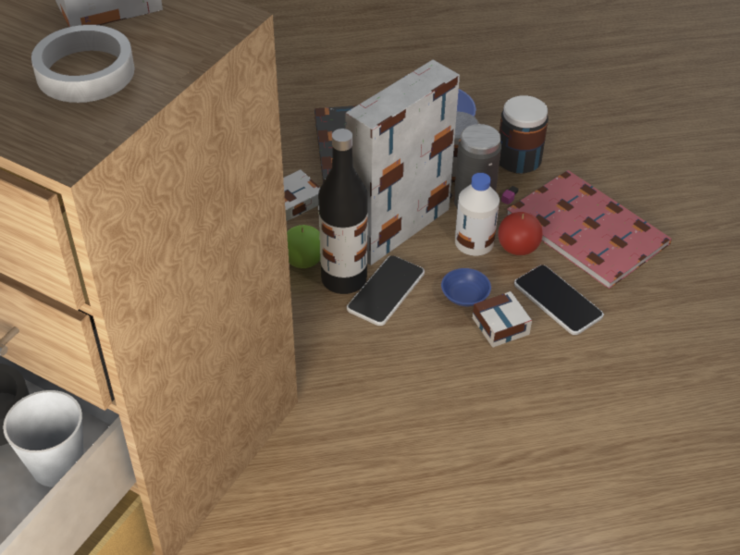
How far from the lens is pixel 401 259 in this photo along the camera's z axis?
184.8 cm

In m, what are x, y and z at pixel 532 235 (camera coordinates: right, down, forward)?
(0.268, -0.069, 1.821)

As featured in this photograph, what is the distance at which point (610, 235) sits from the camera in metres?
1.883

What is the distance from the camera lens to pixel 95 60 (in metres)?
1.106

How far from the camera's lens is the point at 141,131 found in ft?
3.400

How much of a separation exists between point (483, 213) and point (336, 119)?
16.83 inches

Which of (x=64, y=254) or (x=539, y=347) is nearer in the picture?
(x=64, y=254)

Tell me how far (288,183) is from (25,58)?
2.839 feet

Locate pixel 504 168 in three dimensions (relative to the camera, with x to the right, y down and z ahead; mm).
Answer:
(246, -198, 2013)

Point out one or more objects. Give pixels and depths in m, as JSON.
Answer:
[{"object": "bottle", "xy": [476, 216], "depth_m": 1.802}]

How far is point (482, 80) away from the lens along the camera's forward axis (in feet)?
7.241

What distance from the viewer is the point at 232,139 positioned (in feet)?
3.901

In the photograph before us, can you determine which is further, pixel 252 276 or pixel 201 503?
pixel 201 503

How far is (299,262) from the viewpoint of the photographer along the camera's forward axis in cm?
180.7

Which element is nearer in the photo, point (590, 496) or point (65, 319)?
point (65, 319)

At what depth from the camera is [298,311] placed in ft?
5.828

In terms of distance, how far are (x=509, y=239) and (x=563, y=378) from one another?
0.268 metres

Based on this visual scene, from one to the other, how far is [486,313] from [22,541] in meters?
0.817
